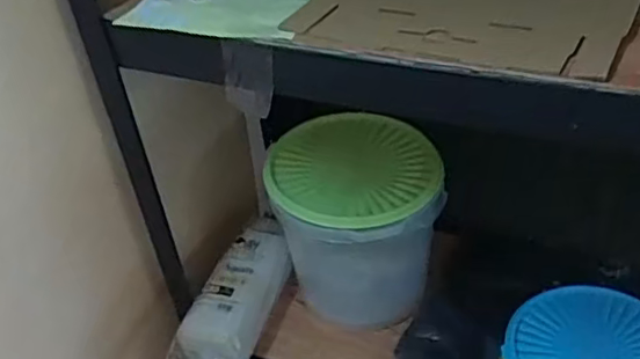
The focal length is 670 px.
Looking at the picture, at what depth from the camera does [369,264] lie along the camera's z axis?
820mm

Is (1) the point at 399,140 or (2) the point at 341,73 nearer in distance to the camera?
(2) the point at 341,73

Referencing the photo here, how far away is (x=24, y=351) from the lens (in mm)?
726

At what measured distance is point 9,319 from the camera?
0.716m

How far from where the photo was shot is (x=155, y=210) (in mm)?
791

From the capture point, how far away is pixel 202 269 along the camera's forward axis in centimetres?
103.7

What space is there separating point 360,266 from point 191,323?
8.47 inches

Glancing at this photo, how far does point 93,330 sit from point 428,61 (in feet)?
1.790

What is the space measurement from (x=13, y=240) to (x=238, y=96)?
314 millimetres

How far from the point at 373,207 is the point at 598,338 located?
0.334m

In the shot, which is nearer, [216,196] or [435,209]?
[435,209]

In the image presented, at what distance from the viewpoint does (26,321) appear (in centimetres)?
73.1

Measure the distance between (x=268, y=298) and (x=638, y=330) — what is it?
46.1cm

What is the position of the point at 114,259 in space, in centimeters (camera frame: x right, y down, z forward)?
(-25.7, 10.1, 83.8)

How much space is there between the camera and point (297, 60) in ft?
1.779

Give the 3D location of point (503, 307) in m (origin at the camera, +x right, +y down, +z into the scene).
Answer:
(0.248, 0.173, 0.904)

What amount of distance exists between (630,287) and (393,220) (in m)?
0.366

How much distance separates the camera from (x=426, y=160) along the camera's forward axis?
0.798m

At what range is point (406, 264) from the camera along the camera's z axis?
2.710 feet

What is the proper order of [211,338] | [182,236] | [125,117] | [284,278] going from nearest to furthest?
[125,117] → [211,338] → [284,278] → [182,236]

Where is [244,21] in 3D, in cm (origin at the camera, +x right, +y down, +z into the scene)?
(-6.5, -13.6, 57.7)

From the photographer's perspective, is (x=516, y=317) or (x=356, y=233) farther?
(x=516, y=317)

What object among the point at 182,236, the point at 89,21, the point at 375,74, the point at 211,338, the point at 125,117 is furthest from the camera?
the point at 182,236
